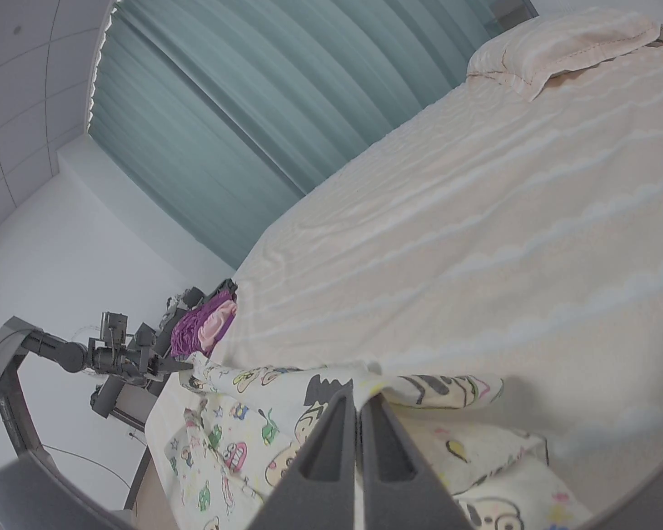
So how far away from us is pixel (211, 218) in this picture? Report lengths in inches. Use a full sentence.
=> Pixel (211, 218) sits 89.1 in from the camera.
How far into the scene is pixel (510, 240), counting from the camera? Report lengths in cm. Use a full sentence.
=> Along the camera's viewing axis, pixel (510, 240) is 17.8 cm out.
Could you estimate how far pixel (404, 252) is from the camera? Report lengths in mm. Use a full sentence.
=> Measured from the camera, pixel (404, 252) is 290 mm away.
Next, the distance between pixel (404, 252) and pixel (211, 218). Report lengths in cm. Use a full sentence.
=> Pixel (211, 218) lies at a distance from pixel (404, 252) of about 241.9 cm.
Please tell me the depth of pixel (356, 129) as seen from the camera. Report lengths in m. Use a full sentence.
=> From where the picture was taken, pixel (356, 129) is about 1.346 m away.
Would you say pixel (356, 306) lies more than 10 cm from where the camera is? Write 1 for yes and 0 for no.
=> 1
